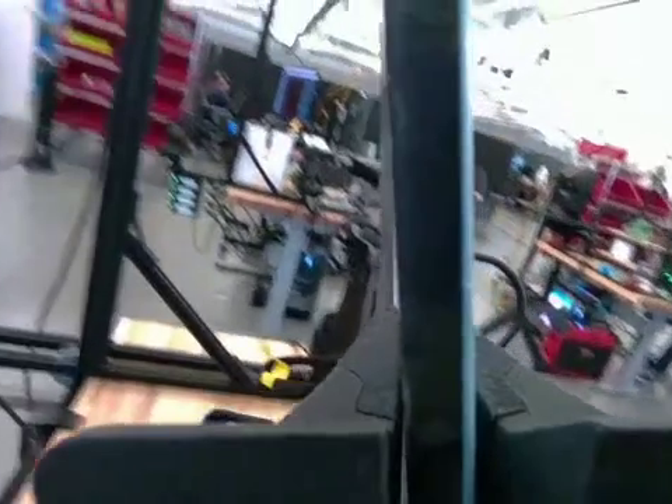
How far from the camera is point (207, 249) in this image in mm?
3452

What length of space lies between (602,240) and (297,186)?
8.184ft

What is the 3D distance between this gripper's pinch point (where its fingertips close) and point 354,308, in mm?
625

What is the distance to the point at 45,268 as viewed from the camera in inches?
105.45

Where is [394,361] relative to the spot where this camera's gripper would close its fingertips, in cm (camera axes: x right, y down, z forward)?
(-0.9, -0.1, -3.3)

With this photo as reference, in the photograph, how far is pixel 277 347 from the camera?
913mm

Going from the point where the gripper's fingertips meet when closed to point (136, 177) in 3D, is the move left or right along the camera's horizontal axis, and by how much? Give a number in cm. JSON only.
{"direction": "left", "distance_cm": 28.7}

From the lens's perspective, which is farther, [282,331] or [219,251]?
[219,251]

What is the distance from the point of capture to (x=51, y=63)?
4.355 metres

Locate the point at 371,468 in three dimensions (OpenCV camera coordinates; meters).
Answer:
(0.003, 0.017, 0.035)

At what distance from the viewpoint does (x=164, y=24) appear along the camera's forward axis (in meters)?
0.597

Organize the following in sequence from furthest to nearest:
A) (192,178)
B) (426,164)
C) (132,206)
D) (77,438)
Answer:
(192,178) > (132,206) > (426,164) > (77,438)

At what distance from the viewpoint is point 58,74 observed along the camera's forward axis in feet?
14.469

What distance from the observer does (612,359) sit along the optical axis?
319.9 cm

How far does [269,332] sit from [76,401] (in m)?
2.046

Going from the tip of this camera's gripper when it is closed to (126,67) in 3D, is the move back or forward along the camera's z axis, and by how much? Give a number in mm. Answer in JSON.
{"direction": "forward", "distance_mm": 478}

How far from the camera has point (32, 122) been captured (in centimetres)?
434.9

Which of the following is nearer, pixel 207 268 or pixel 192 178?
pixel 192 178

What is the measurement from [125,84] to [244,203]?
1579 millimetres

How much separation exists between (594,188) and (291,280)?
2.911 meters

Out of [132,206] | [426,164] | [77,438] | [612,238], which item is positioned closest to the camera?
[77,438]

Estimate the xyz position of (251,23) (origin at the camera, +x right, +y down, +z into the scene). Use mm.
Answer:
(-764, -2084, 4188)

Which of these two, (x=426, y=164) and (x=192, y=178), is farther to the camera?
(x=192, y=178)

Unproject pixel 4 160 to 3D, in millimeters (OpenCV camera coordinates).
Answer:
(-2661, -740, 3849)

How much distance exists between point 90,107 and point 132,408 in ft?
15.233

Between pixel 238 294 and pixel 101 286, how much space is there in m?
2.372

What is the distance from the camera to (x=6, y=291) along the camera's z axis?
236.1 centimetres
